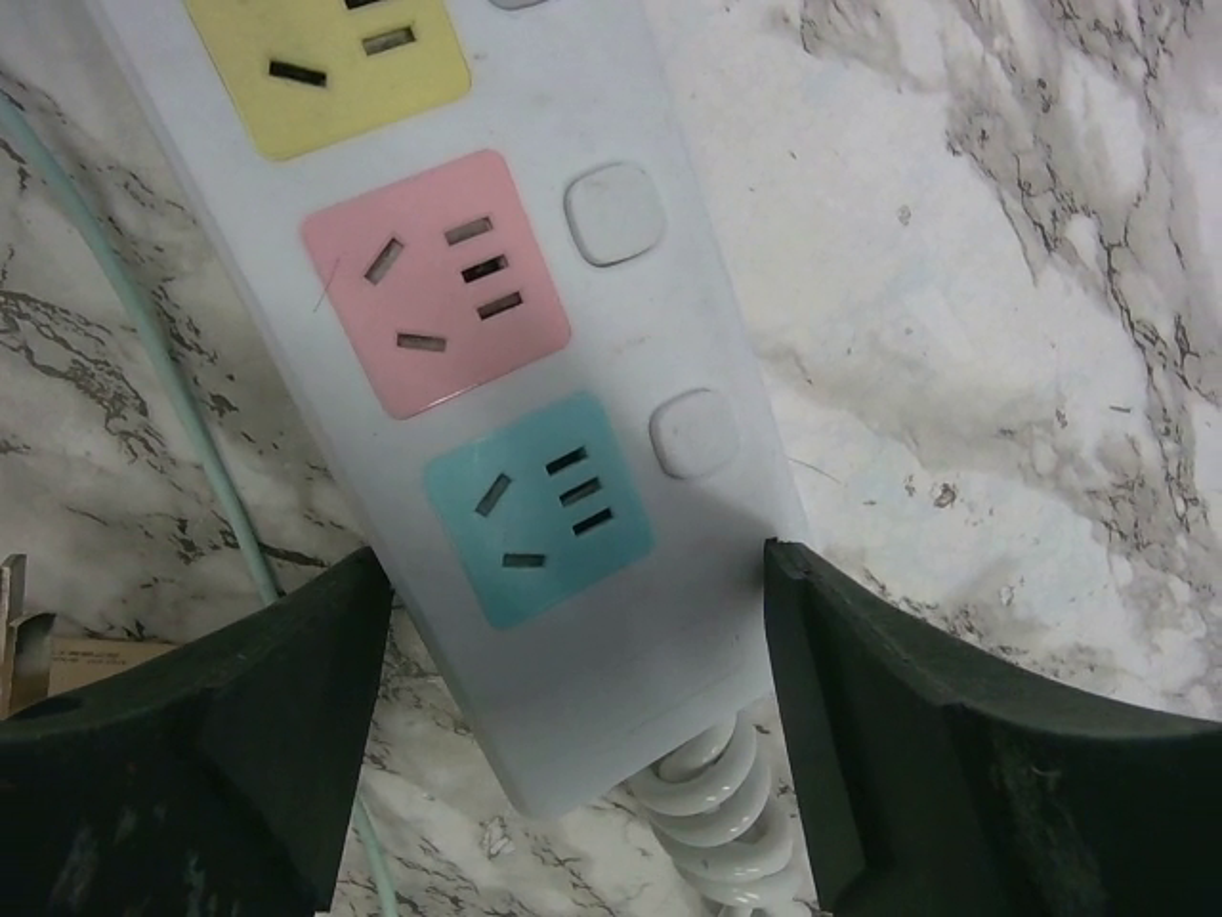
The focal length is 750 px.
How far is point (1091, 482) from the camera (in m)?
0.220
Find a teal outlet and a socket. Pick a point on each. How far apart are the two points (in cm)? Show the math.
Teal outlet: pixel (537, 501), depth ≈ 13.0 cm
Socket: pixel (430, 266), depth ≈ 11.6 cm
Difference in the image plane ≈ 4.0 cm
Depth difference = 13.0 − 11.6 = 1.4 cm
Straight-line distance = √(difference in the image plane² + depth difference²) = √(4.0² + 1.4²) = 4.2 cm
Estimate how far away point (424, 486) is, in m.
0.123
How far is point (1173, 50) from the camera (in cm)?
19.8
